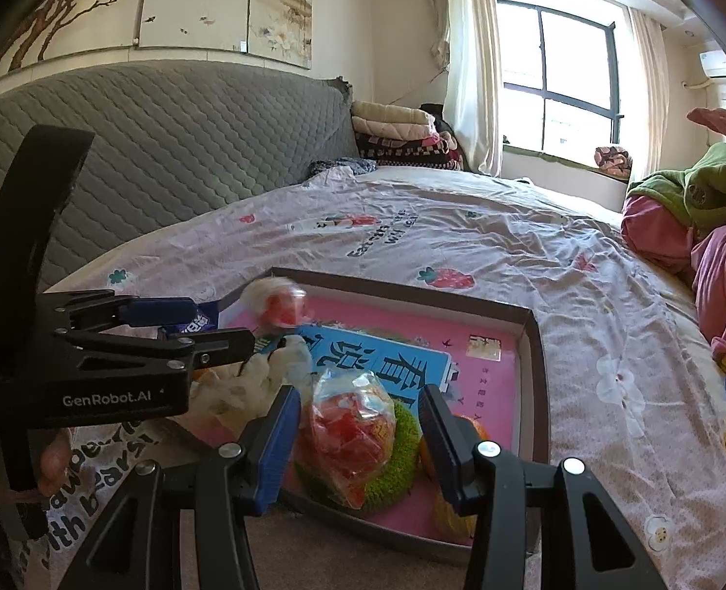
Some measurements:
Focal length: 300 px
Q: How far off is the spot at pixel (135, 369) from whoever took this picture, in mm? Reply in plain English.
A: The spot at pixel (135, 369) has a depth from the camera of 83 millimetres.
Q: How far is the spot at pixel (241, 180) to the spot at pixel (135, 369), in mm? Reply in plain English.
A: The direct distance between the spot at pixel (241, 180) and the spot at pixel (135, 369) works out to 1033 millimetres.
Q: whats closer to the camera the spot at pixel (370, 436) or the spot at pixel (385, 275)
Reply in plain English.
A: Between the spot at pixel (385, 275) and the spot at pixel (370, 436), the nearer to the camera turns out to be the spot at pixel (370, 436).
